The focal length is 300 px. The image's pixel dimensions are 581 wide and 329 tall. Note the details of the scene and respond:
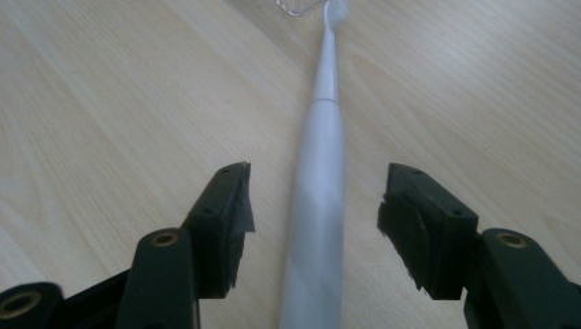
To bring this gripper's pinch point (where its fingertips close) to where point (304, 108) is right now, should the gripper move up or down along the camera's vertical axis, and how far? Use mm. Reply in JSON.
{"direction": "up", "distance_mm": 40}

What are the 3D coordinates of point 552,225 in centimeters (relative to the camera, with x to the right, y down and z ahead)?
(15.1, 3.5, 17.0)

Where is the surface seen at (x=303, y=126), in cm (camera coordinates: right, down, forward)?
(0.8, -2.2, 17.4)

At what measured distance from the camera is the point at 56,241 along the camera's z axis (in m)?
0.142

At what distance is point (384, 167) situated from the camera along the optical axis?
0.567ft

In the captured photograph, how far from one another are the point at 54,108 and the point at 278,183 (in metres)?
0.133

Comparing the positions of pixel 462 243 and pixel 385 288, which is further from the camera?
pixel 385 288

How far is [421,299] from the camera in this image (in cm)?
14.8

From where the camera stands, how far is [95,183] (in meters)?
0.154

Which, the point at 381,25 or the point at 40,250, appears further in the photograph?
the point at 381,25

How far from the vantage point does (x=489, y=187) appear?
0.175 meters

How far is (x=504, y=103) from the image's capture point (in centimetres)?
19.8

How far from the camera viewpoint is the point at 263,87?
18.4 centimetres

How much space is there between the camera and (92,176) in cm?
15.5

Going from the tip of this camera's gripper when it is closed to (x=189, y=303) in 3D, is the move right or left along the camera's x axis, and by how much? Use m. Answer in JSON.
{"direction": "left", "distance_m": 0.026}

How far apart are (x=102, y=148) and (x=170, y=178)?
0.042m

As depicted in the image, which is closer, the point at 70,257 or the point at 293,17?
the point at 70,257

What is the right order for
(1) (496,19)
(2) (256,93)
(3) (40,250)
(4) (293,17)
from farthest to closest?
(1) (496,19)
(4) (293,17)
(2) (256,93)
(3) (40,250)

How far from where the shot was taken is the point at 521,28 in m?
0.225

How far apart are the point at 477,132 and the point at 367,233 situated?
0.101m

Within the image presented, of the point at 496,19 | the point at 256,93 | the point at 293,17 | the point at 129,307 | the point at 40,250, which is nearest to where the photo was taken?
the point at 129,307

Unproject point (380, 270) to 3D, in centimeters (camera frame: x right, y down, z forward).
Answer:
(4.6, 5.4, 15.2)

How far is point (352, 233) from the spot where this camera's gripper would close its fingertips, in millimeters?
59

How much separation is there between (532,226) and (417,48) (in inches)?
5.21

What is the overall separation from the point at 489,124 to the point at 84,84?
0.823 ft

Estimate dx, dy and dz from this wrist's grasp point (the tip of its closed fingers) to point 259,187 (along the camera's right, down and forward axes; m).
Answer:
(-0.025, 0.006, 0.049)

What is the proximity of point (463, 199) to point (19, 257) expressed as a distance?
0.229m
